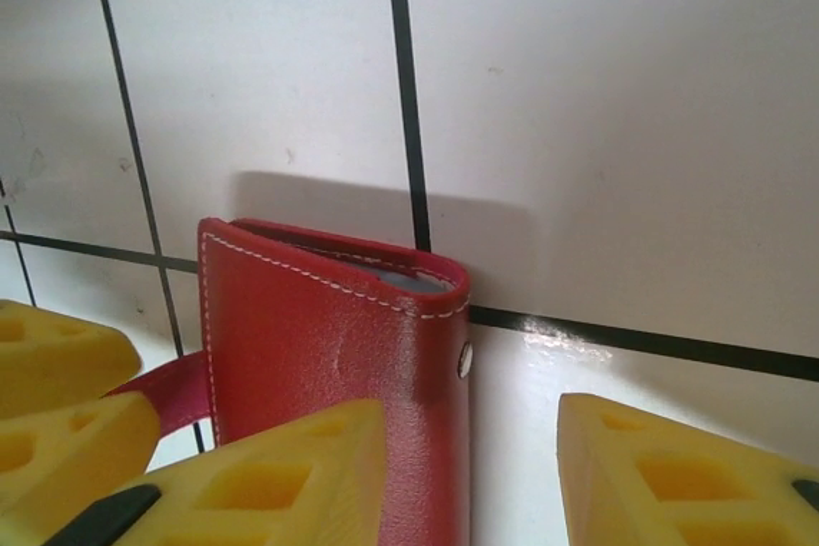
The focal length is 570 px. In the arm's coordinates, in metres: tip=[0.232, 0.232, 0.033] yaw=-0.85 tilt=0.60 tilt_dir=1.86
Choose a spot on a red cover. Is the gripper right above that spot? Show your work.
Red cover: pixel (307, 333)
Where the gripper would land: (530, 368)
Error right in the image ~ -0.040 m
Error up in the image ~ 0.007 m
Image right, in the arm's axes = (cos(yaw), sin(yaw)) = (cos(-0.85), sin(-0.85)) = (0.660, -0.751)
Image up, in the arm's axes = (-sin(yaw), cos(yaw)) = (0.751, 0.660)
Move = error right * image right + error up * image up = -0.040 * (0.660, -0.751) + 0.007 * (0.751, 0.660) = (-0.021, 0.035) m
New position = tip + move = (0.232, 0.232) + (-0.021, 0.035) = (0.211, 0.267) m
Length of the move = sqrt((-0.021)**2 + 0.035**2) = 0.041 m
Lined up (within 0.02 m)? 0.041 >= 0.02, so no
